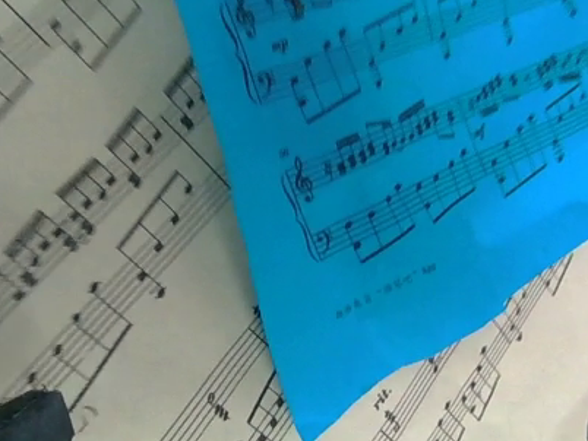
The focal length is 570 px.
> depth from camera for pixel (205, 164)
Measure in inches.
That's 4.9 inches.
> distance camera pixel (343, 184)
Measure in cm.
About 13.8 centimetres from the camera.
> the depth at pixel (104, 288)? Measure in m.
That's 0.116 metres.
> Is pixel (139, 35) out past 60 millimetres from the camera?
yes
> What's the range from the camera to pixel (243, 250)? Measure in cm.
Depth: 12.9 centimetres.
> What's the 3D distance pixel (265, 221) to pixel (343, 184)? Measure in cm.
2.2 centimetres or so.
